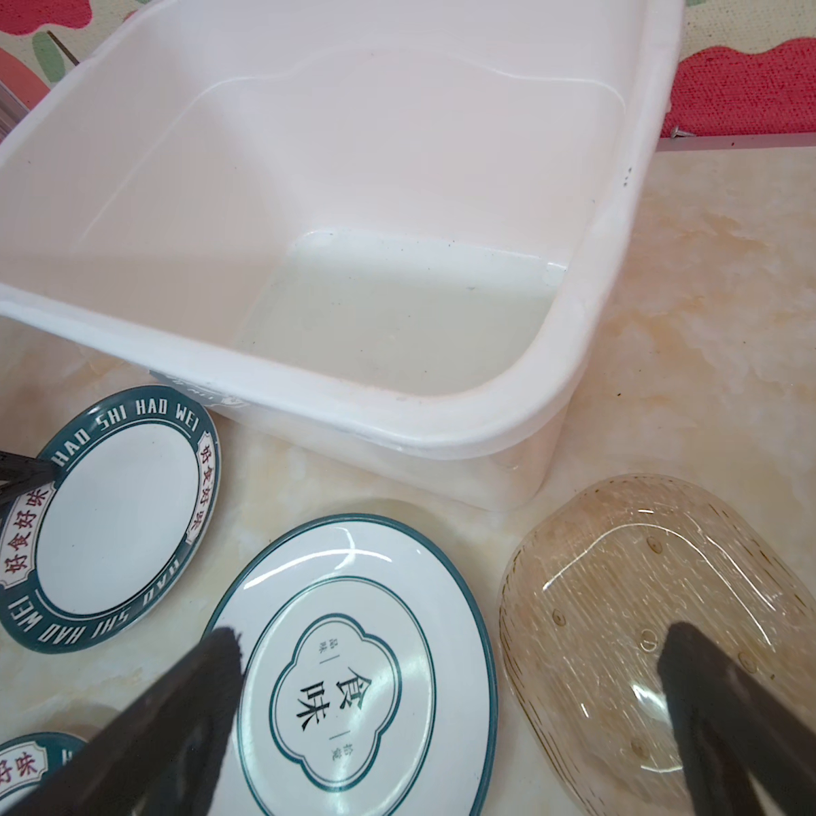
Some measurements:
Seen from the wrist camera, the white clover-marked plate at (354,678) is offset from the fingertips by 5cm left.
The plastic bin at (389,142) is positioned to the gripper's left.
